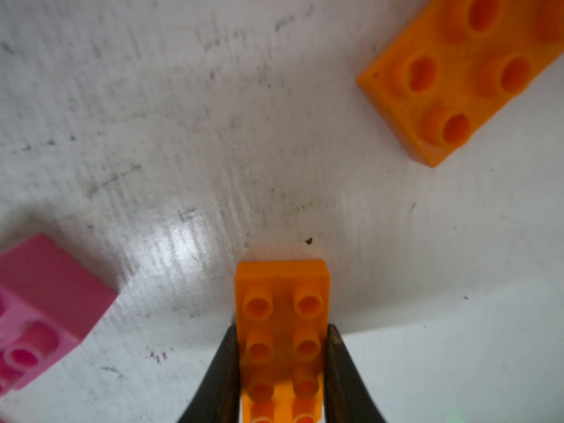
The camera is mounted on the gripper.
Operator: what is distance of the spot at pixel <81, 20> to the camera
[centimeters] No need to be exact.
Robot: The camera is 6cm from the spot at pixel <81, 20>.
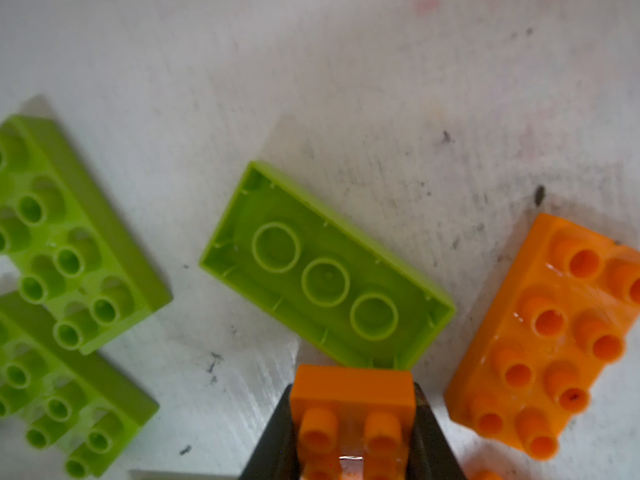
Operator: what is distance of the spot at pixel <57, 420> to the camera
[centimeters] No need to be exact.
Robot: The camera is 11cm from the spot at pixel <57, 420>.
